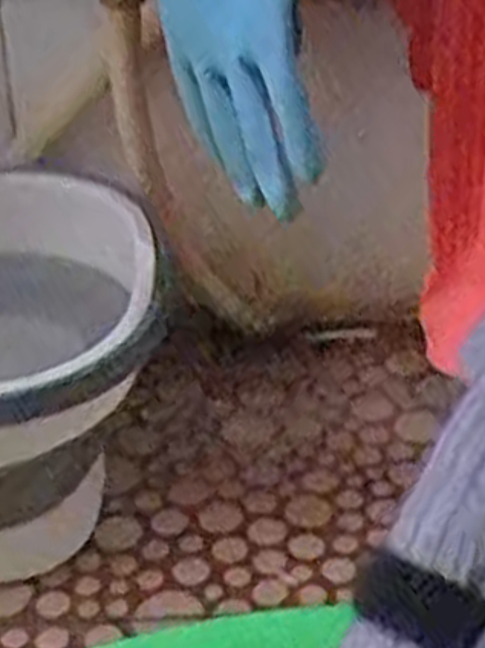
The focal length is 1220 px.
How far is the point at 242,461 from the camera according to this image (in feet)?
2.626

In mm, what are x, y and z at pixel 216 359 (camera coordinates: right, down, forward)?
(-18, 25, 877)

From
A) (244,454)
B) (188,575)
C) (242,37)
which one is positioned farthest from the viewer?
(244,454)

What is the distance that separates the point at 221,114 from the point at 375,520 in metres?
0.277

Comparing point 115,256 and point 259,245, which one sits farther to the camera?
point 259,245

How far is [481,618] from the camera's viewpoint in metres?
0.309

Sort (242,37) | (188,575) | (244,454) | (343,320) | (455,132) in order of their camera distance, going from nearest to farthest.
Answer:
(242,37), (455,132), (188,575), (244,454), (343,320)

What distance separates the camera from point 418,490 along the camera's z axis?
1.089ft

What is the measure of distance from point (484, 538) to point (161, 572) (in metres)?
0.425

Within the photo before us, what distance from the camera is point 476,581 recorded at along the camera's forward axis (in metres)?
0.312

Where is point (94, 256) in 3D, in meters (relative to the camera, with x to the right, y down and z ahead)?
(-0.092, -0.042, 0.774)

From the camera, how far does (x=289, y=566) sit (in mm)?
712

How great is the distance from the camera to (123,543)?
28.99 inches

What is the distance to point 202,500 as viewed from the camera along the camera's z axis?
765 millimetres

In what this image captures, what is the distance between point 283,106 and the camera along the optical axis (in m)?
0.559

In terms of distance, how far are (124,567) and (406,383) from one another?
258 millimetres

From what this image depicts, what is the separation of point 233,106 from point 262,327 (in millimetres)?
337

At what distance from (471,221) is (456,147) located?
39mm

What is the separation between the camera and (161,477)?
791mm

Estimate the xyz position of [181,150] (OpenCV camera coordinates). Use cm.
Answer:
(-4.0, -11.5, 82.0)

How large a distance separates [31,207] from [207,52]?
246 mm

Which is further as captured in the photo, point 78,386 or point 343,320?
point 343,320
